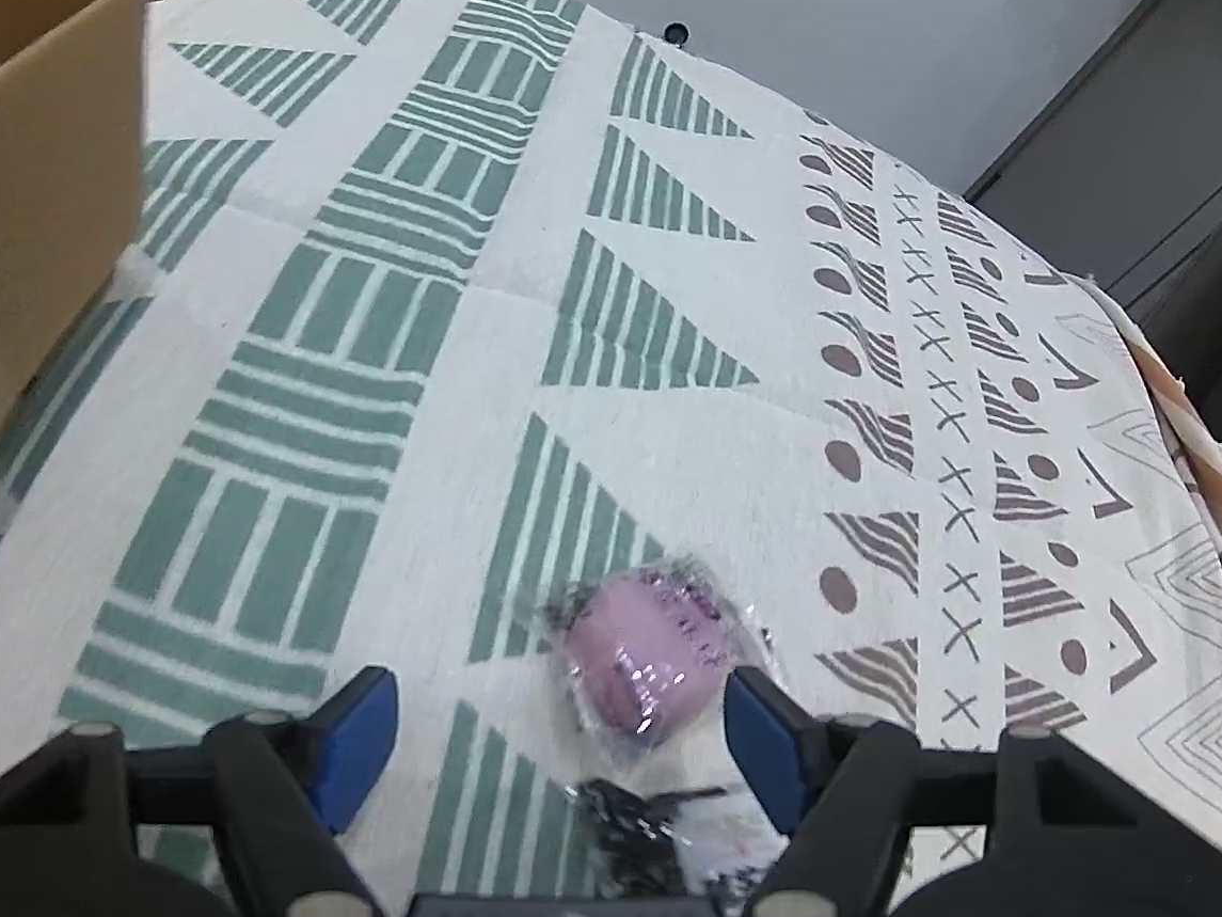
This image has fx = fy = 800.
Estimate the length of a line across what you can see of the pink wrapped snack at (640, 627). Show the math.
Physical span ≈ 4.3 cm
Opposite edges: (609, 573), (695, 721)
Apparent span = √((695 - 609)² + (721 - 573)²) = 171 px
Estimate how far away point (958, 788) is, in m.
0.086
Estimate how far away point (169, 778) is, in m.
0.084
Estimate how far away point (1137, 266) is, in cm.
90.6
